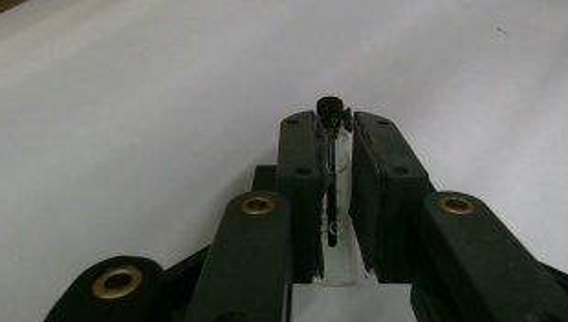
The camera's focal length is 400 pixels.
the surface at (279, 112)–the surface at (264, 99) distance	0.8 cm
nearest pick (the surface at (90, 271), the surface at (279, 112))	the surface at (90, 271)
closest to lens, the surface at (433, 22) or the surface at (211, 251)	the surface at (211, 251)
